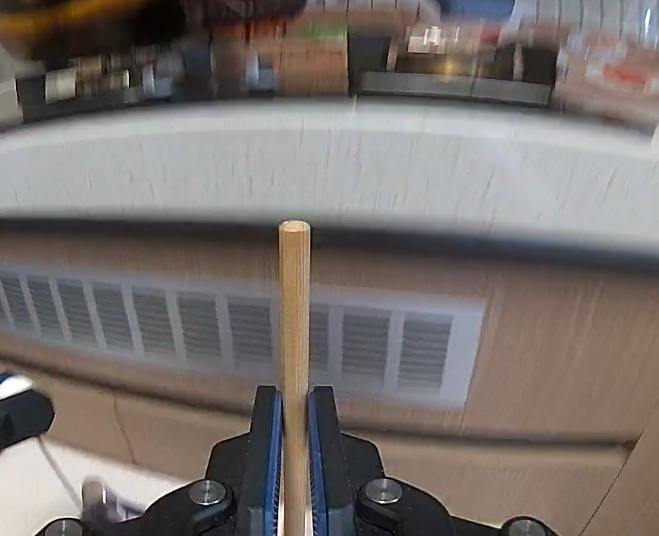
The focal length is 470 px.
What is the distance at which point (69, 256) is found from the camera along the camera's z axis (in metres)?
0.307

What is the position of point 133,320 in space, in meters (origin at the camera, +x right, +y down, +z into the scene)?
(-0.144, 0.039, 0.320)

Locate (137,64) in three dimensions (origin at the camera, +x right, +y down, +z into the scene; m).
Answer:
(-0.220, -0.240, 0.476)

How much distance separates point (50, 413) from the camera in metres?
0.157

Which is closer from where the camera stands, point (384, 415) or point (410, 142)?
point (410, 142)

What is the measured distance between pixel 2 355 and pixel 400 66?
19.80 inches

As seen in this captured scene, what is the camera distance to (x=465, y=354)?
28.1 cm

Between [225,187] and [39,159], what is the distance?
13.1 cm

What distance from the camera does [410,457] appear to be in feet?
1.079

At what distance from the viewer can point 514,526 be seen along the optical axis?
7.1 centimetres

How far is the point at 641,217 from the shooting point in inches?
7.83

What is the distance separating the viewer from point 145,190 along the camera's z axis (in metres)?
0.246

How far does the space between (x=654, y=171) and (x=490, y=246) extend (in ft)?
0.333

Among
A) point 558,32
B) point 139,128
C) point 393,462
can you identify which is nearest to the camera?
point 139,128

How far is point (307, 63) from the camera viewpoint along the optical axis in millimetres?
743

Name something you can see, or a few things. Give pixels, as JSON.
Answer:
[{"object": "upright wooden chopstick", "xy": [293, 340]}]

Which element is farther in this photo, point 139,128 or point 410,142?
point 139,128

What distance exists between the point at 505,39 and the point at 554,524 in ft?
2.259
